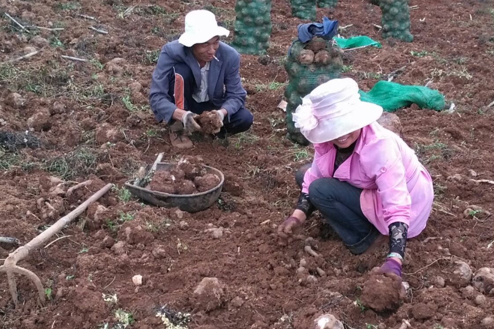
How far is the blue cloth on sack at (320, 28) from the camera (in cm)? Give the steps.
Endpoints: (297, 31), (338, 26)
Physical size ≈ 29.9 cm
Size in pixels = √((338 - 297)² + (31 - 26)²) = 41 px
Focal length ≈ 650 px
Distance = focal length · physical size / size in pixels = 650 · 29.9 / 41 = 474.0 cm
